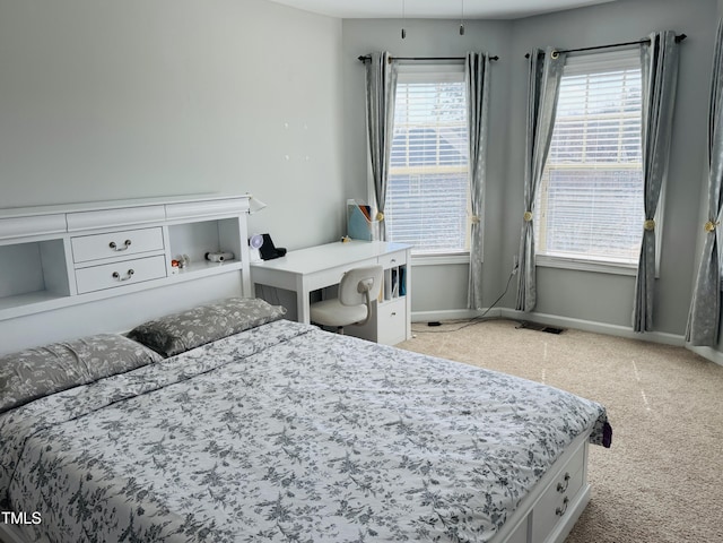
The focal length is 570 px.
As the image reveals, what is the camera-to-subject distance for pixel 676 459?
2670 mm

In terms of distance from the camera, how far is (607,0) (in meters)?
4.12

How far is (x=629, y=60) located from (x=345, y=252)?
2.51m

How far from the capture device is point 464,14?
4418mm

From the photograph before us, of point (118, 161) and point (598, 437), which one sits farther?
point (118, 161)

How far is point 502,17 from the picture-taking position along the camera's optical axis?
4543mm

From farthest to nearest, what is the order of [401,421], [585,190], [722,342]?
1. [585,190]
2. [722,342]
3. [401,421]

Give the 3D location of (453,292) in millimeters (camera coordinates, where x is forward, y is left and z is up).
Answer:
(4969, -809, -184)

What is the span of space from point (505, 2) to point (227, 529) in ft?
12.9

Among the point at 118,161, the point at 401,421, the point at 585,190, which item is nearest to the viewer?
the point at 401,421

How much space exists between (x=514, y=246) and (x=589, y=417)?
2847 millimetres

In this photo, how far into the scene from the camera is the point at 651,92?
3980mm

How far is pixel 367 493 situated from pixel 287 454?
0.35 metres

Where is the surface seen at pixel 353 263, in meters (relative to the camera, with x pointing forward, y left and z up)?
(3.82, 0.06, 0.06)

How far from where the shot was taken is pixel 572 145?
4.49 metres

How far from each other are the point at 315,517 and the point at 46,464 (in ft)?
3.21

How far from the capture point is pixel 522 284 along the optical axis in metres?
4.81

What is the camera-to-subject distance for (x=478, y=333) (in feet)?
15.1

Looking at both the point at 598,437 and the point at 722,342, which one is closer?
the point at 598,437

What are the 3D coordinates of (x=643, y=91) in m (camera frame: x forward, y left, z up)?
(4.05, -2.02, 1.29)

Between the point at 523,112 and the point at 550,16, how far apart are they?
2.42 feet

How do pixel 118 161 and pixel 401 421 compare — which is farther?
pixel 118 161

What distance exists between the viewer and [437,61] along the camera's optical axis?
14.9ft
